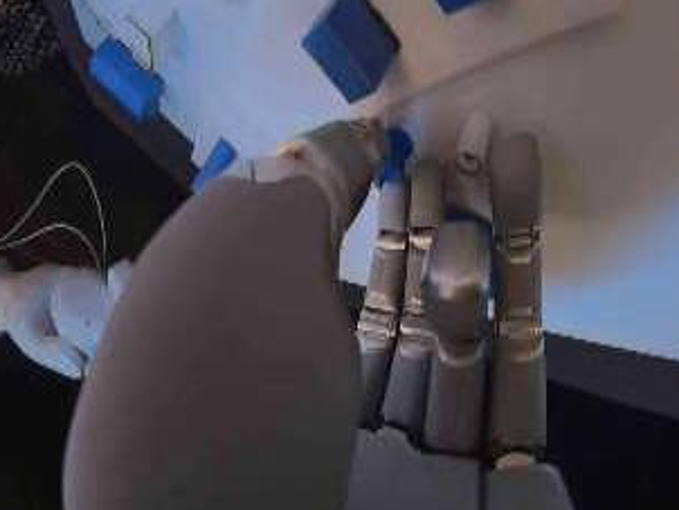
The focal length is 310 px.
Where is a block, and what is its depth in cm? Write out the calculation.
Location: (347, 41)
Edge pixels: (324, 10), (381, 79)
Size in the image = sqrt((381 - 324)^2 + (79 - 10)^2) = 89 px
Actual size: about 2.1 cm
Depth = focal length * actual size / size in the image = 310 * 2.1 / 89 = 7.3 cm
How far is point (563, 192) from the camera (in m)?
0.085
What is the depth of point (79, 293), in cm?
27.3
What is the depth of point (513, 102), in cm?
7.5
